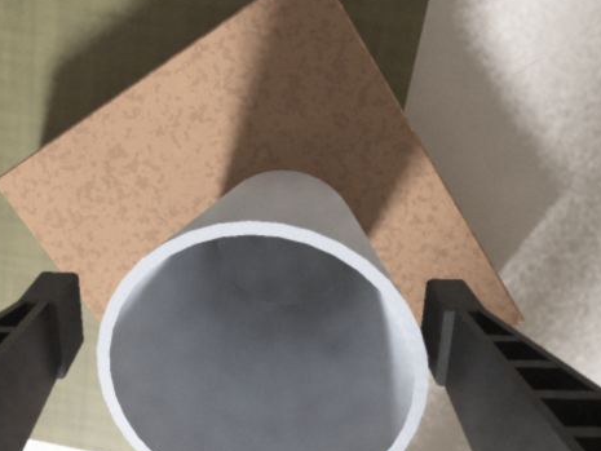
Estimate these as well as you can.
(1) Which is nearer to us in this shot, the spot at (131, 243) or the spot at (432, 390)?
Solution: The spot at (131, 243)
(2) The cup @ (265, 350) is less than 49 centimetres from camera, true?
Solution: Yes
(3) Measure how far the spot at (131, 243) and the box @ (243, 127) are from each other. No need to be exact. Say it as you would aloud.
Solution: Six centimetres
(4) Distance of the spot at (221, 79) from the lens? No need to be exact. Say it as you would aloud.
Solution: Twenty centimetres
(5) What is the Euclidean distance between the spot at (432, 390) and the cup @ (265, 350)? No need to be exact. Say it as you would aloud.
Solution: Twelve centimetres
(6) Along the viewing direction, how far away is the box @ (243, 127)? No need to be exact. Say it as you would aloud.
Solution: Twenty centimetres
